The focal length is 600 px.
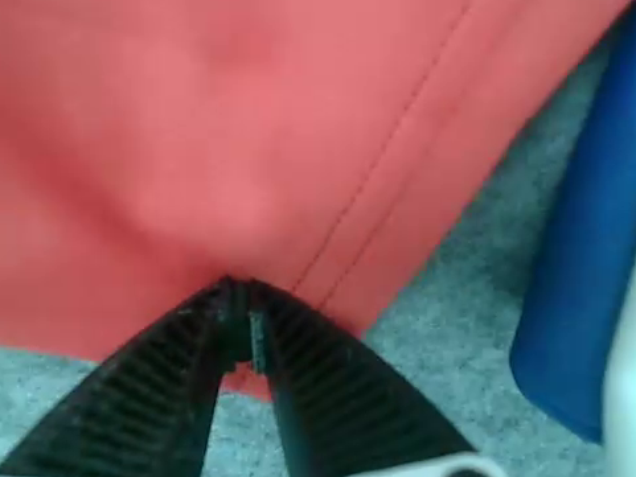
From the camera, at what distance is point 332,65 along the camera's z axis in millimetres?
104

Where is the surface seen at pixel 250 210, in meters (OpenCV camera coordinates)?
(-0.013, -0.005, 0.118)

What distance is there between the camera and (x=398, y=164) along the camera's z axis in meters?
0.111

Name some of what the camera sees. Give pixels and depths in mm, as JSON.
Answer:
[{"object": "blue cloth", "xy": [623, 171], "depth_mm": 101}]

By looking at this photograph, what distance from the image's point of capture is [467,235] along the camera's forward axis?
12.5 centimetres

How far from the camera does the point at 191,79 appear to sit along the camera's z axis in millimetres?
107

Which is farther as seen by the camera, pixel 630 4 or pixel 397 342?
pixel 397 342

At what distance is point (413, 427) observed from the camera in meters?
0.092

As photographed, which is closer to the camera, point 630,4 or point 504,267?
point 630,4

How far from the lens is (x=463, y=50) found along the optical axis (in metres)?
0.101

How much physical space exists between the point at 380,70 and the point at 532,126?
1.27 inches

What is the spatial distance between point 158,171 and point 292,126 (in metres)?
0.028

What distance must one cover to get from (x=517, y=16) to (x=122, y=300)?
3.73 inches

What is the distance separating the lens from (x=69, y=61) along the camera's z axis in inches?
4.17

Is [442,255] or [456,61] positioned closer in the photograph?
[456,61]

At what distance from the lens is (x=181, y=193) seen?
0.117 m

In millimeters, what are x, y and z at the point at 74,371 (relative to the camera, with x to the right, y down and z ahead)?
(-57, 31, 140)

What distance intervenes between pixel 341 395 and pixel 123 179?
0.059 metres
